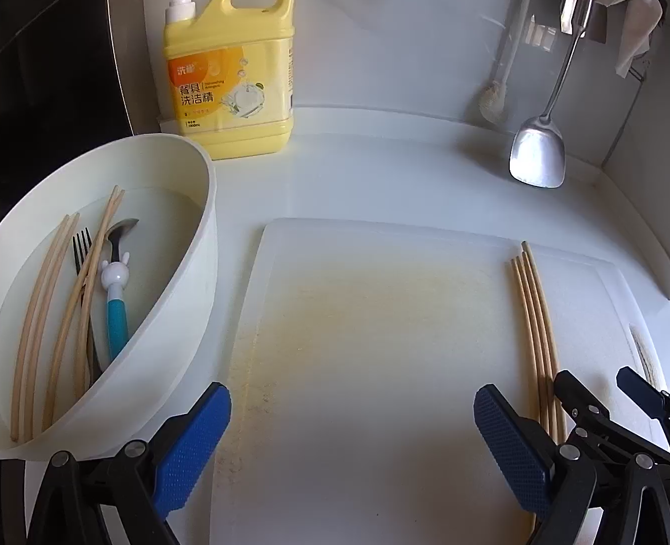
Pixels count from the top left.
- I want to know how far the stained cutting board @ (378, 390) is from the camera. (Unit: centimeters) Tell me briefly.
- Looks like 16.0 cm.
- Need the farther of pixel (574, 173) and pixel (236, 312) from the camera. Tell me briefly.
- Pixel (574, 173) lies farther out.
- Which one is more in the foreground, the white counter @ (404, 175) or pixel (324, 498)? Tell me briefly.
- Pretty sure it's pixel (324, 498).
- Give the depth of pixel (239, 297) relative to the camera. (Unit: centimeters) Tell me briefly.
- It's 20.7 cm away.
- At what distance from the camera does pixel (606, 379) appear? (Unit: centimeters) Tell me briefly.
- Somewhere near 16.0 cm.
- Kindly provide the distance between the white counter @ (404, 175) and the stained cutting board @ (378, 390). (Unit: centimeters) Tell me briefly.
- It comes to 24.3 cm.
